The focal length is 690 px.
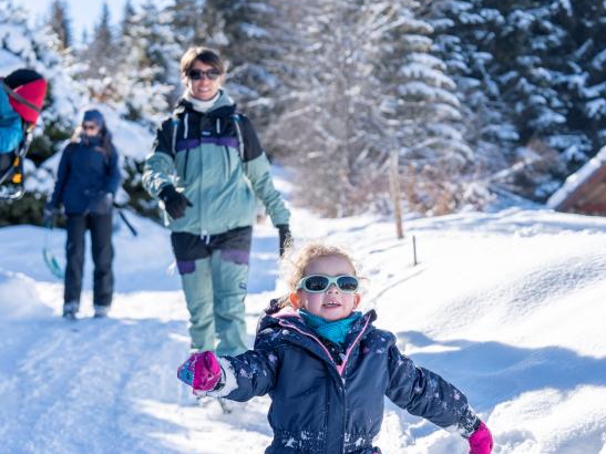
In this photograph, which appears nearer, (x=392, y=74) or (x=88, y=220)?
(x=88, y=220)

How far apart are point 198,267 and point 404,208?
36.8 ft

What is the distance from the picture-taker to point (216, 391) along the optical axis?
2129mm

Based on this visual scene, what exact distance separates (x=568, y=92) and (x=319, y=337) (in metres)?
27.4

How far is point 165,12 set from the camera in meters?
31.8

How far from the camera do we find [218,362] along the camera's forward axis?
214cm

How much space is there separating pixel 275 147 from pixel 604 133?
1398cm

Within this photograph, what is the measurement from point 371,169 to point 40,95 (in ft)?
59.2

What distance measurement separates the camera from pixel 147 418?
4020 millimetres

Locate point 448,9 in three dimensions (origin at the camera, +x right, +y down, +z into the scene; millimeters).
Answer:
(5627, -8447, 27077)

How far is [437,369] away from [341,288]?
5.23ft

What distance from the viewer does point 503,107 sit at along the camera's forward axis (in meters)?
26.9

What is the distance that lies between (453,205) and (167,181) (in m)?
11.2

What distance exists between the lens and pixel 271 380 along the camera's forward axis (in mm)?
2351

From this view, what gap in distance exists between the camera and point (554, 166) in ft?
81.7

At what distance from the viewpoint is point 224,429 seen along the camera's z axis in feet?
12.8

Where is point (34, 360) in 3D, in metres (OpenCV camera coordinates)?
(-2.04, 1.02, 5.19)

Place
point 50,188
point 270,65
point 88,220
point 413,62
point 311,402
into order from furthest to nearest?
point 270,65 > point 413,62 > point 50,188 > point 88,220 > point 311,402

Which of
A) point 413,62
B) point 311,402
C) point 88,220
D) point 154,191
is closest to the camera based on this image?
point 311,402

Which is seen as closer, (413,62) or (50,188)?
(50,188)

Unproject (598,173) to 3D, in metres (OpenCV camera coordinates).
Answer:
(5.06, -0.92, 11.97)

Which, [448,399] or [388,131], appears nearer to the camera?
[448,399]

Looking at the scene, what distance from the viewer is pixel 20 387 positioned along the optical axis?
177 inches
